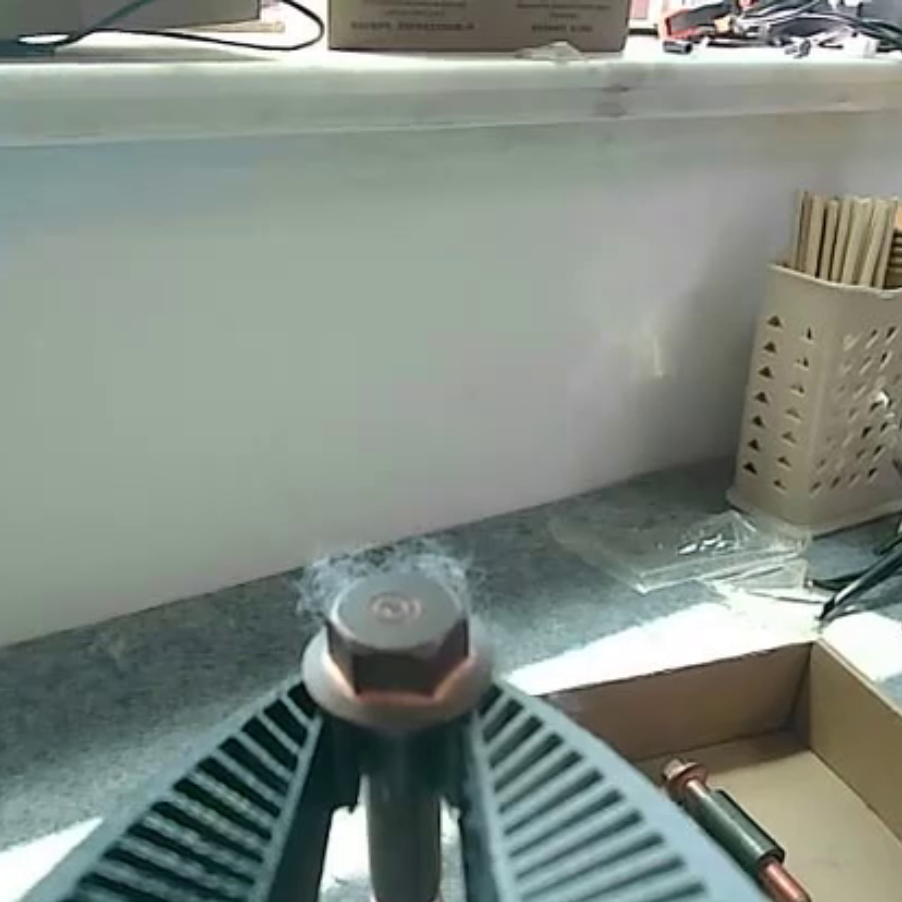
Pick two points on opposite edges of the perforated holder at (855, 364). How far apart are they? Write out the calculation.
Actual span ≈ 14.8 cm
Edge pixels: (827, 530), (884, 290)
Span in pixels = √((884 - 827)² + (530 - 290)²) = 247 px
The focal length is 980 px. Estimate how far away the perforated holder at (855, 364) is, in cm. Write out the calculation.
Distance = focal length × actual span / span in pixels = 980 × 14.8 / 247 = 58.7 cm
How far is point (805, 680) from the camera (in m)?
0.433
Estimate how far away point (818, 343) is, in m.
0.561
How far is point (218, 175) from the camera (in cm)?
45.0
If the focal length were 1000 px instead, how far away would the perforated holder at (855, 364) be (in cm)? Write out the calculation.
Distance = focal length × actual span / span in pixels = 1000 × 14.8 / 247 = 59.9 cm
